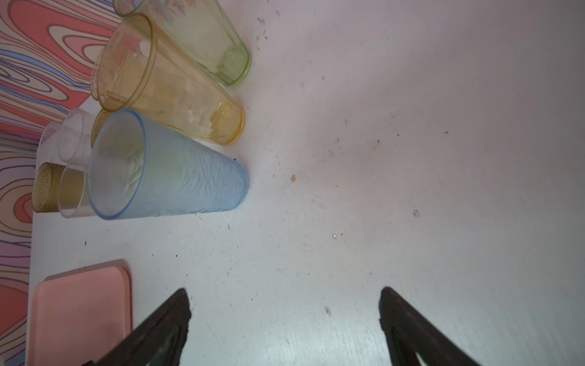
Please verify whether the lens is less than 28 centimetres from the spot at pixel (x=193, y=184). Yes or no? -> Yes
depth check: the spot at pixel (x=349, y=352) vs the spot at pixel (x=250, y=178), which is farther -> The spot at pixel (x=250, y=178)
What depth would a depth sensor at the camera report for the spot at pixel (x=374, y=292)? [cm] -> Approx. 19.3 centimetres
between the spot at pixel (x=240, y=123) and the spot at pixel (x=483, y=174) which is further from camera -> The spot at pixel (x=240, y=123)
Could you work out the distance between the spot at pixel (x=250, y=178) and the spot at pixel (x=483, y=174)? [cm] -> Approx. 23.1 centimetres
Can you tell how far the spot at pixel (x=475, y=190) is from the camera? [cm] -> Approx. 17.0 centimetres
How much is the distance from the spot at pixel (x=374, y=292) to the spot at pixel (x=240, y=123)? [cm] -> Approx. 23.8 centimetres
